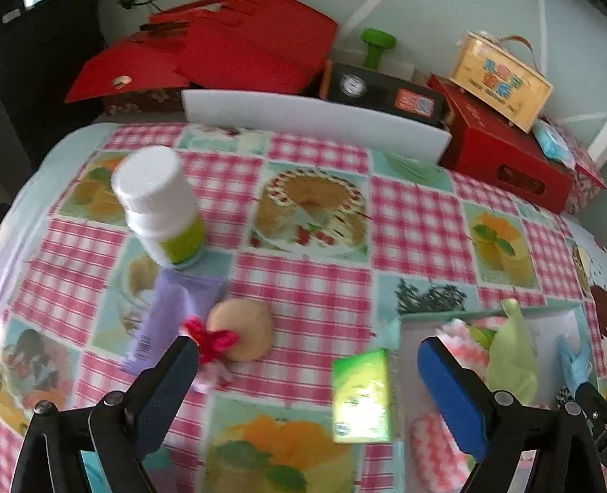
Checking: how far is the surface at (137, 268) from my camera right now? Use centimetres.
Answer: 23.3 cm, roughly.
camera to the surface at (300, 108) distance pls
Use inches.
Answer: The camera is 14.4 in from the surface at (300, 108).
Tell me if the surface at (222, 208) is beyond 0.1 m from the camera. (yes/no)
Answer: yes
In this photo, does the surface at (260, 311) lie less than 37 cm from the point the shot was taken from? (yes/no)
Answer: yes
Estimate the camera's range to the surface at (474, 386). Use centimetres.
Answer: I'd say 7.0 cm.
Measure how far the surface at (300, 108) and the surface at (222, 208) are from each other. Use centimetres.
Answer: Around 19.5 cm.
